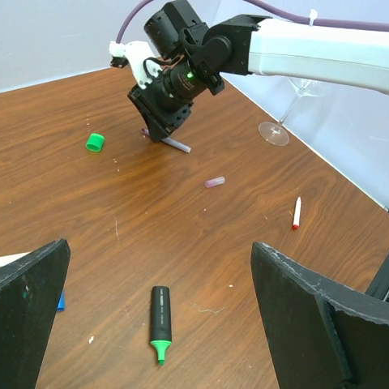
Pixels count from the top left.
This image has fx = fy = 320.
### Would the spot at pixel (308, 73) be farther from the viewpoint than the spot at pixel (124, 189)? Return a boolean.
False

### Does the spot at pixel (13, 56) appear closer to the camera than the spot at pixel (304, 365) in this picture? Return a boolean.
False

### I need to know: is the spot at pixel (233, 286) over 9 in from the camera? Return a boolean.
True

